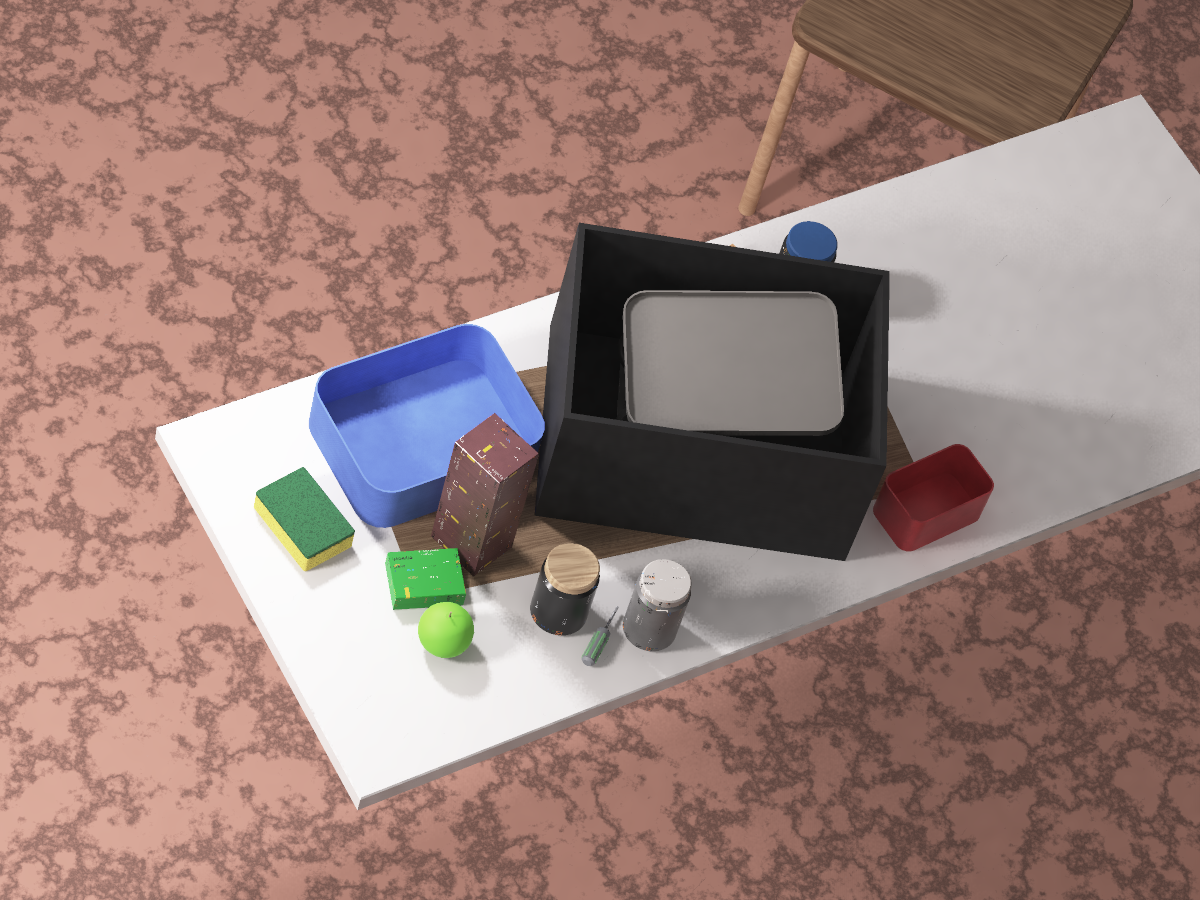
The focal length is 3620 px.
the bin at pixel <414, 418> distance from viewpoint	4.6m.
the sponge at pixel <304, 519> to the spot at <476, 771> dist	1.0m.
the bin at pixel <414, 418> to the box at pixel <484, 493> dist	0.3m.
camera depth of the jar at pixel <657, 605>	4.4m.
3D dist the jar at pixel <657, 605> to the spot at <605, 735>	1.0m.
